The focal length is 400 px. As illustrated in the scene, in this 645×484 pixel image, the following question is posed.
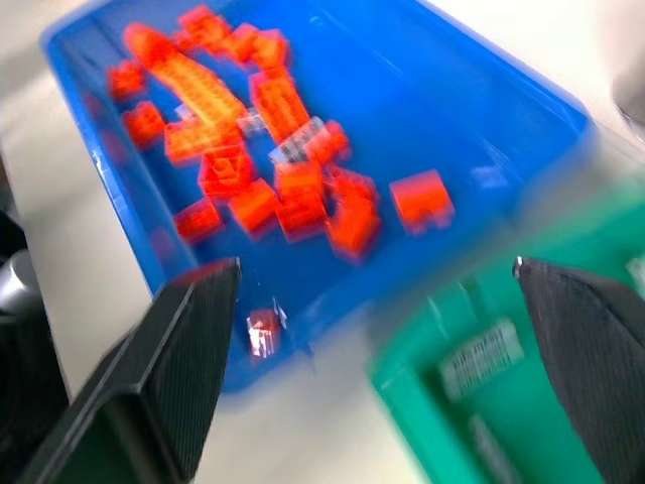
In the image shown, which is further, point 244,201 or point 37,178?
point 37,178

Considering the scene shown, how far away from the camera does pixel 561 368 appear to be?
83mm

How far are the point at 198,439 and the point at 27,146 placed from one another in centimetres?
40.0

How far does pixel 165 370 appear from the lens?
0.201 ft

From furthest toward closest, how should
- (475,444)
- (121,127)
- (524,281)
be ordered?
(121,127), (475,444), (524,281)

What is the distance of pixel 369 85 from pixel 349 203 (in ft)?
0.360

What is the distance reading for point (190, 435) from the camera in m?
0.068

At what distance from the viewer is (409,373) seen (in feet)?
0.540

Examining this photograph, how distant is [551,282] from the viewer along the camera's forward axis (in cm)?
8.7

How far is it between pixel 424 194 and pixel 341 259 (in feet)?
0.203

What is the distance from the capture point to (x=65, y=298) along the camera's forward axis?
27.9 centimetres

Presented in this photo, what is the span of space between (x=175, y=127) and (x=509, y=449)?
0.296 meters

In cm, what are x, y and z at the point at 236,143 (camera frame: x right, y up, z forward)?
(-6.0, 7.0, 28.7)

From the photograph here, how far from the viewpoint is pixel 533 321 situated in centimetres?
9.6

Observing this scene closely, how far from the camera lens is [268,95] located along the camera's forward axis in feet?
0.985

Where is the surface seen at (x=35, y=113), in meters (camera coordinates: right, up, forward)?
(-0.273, 0.123, 0.377)

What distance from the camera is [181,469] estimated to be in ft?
0.215

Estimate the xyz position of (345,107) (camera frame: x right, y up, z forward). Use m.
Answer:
(0.019, 0.097, 0.288)

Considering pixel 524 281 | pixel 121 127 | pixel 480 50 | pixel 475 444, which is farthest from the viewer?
pixel 121 127

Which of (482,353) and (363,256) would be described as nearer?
(482,353)

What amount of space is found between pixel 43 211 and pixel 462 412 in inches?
13.37

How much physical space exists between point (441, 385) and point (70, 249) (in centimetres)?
27.6

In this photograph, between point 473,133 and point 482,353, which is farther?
point 473,133
